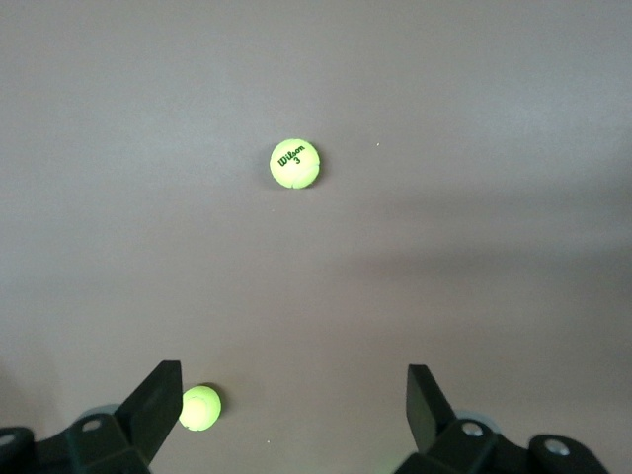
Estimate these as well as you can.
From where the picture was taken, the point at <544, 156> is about 55.5 centimetres away.
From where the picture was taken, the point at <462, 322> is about 60.8 centimetres away.
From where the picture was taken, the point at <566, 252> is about 58.1 centimetres away.
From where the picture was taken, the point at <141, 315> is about 62.5 centimetres away.
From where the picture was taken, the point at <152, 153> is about 57.3 centimetres away.
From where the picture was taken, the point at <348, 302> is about 60.8 centimetres away.
